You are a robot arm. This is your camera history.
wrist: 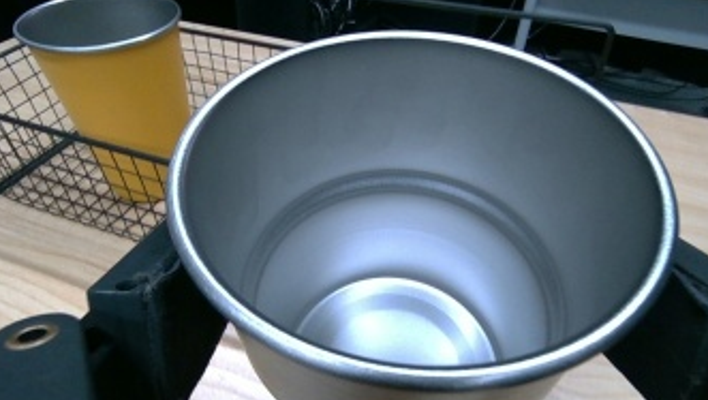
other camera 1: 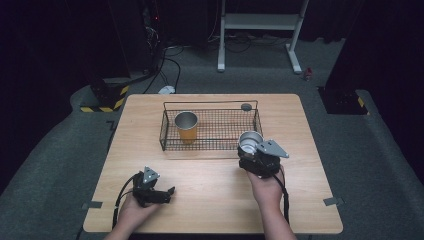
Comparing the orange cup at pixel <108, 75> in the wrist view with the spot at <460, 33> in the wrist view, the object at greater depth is the spot at <460, 33> in the wrist view.
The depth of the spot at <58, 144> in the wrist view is 35.9cm.
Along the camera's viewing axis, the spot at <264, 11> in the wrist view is 152.2cm out.
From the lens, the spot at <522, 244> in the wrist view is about 10.6cm away.
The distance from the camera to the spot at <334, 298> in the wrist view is 12.8cm.
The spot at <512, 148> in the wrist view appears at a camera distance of 10.2cm.
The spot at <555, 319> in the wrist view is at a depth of 9.5cm.
